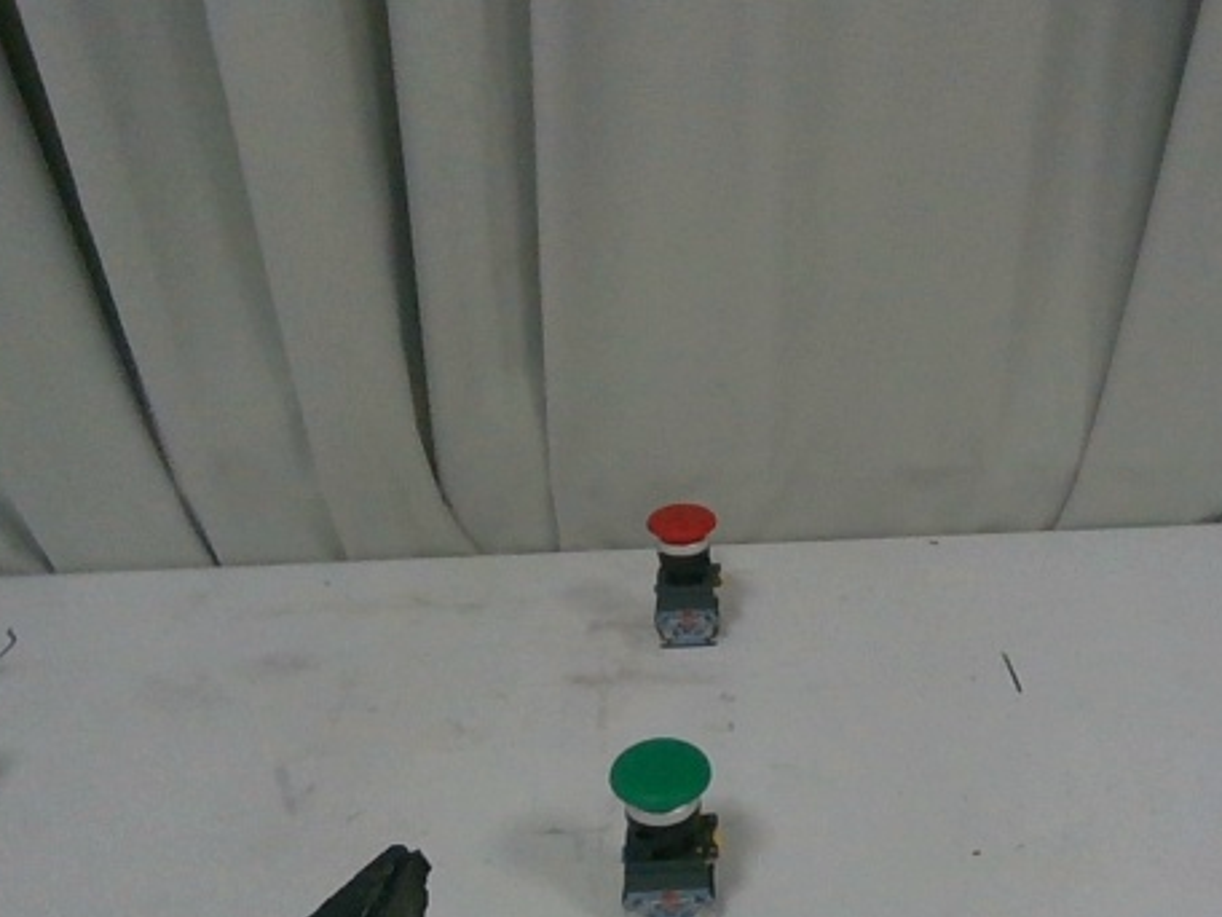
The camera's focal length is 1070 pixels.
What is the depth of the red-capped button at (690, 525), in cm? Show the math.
Actual span ≈ 3.8 cm
Endpoints: (647, 525), (716, 525)
Span in pixels = 716 - 647 = 69 px
Distance = focal length · actual span / span in pixels = 1070 · 3.8 / 69 = 58.9 cm
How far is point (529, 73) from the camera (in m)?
0.536
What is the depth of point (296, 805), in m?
0.505
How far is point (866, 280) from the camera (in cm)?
59.7
